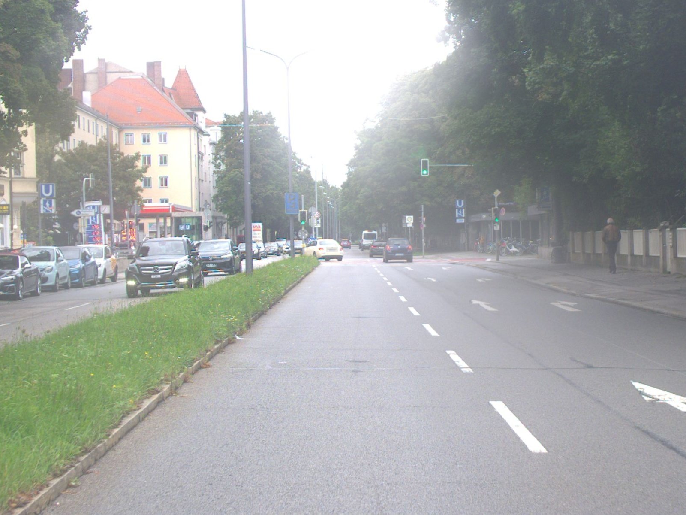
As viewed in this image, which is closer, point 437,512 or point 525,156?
point 437,512

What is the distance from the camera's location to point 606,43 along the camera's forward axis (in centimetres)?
3916

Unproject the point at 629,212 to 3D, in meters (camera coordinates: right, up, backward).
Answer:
(10.98, 1.71, -56.14)

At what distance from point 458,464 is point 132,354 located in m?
5.48

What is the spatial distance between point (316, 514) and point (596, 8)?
93.8ft

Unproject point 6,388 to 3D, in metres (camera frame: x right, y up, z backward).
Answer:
(-2.05, -0.79, -8.99)

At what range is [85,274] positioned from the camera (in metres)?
54.1

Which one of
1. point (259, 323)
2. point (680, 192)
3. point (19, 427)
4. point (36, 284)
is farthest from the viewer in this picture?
point (680, 192)

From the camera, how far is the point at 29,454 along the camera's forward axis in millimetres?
8213

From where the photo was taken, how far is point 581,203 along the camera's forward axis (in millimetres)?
65185

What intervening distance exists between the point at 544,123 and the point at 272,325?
3224 centimetres

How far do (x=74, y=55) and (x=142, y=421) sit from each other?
3619 cm

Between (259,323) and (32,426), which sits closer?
(32,426)

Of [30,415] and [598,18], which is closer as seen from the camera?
[30,415]

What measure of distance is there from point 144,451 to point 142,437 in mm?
771

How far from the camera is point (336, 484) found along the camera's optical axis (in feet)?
30.3

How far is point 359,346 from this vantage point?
800 inches

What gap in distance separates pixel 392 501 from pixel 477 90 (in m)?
50.5

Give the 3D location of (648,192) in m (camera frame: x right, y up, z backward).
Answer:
(11.18, 2.34, -53.65)

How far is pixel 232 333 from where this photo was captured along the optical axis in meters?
19.4

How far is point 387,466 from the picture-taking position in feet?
32.1

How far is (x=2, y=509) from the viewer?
7.35 metres

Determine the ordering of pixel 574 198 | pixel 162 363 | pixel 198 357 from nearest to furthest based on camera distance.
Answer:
pixel 162 363 < pixel 198 357 < pixel 574 198
